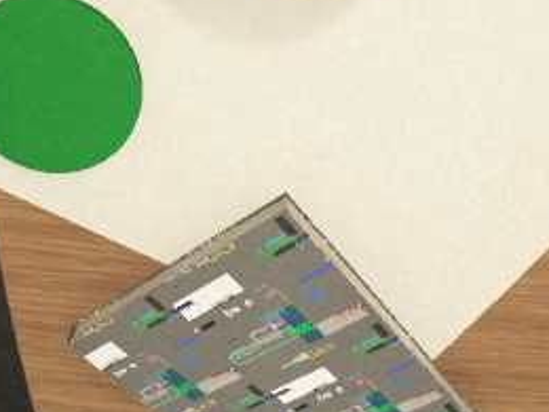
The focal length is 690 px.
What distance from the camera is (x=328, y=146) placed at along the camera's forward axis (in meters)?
0.323

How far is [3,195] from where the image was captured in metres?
0.346

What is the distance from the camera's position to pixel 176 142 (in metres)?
0.324

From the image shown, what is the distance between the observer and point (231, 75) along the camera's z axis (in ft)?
0.996

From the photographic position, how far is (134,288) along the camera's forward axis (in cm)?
37.6

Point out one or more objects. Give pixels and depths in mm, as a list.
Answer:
- book [281,362]: 386 mm
- coaster [49,83]: 302 mm

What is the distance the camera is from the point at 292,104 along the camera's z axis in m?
0.311

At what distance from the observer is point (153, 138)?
32.3cm

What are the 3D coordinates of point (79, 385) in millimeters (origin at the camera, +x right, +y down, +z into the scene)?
(-130, 117, 432)

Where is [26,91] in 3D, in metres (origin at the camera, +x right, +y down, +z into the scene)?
(-0.115, -0.054, 0.305)

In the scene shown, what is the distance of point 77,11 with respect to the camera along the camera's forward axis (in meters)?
0.283
